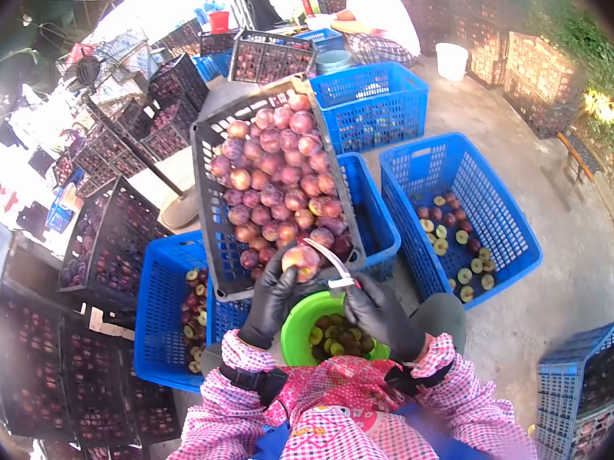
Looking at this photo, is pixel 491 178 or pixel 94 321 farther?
pixel 94 321

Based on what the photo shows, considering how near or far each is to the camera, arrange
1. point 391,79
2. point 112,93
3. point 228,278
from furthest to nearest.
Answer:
point 112,93 > point 391,79 > point 228,278

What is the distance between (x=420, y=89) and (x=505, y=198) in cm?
63.9

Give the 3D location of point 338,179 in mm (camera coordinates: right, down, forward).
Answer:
(63, -102, 476)

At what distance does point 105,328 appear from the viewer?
104.5 cm

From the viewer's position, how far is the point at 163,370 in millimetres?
684

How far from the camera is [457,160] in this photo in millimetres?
755

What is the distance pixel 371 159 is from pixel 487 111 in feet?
3.247

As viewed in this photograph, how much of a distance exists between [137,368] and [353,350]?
0.755m

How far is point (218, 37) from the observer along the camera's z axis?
1.787 m

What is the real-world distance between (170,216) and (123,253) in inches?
24.71

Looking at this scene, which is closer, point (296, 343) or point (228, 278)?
point (228, 278)

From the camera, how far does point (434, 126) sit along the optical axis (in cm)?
110.3

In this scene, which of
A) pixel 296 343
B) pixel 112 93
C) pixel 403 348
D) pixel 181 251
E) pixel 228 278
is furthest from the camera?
pixel 112 93

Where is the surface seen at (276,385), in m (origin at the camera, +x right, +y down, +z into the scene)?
(-0.050, 0.260, 0.337)

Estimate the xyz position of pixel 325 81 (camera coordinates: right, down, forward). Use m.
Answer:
(0.107, -0.820, 1.143)

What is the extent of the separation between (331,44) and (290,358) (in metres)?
2.035

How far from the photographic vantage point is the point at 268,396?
0.326m

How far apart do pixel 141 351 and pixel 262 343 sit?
2.192ft

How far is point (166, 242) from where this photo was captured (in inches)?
35.65

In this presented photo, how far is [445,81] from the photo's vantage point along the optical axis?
125.7cm

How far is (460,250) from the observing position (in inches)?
30.30

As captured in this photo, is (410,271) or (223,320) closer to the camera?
(223,320)
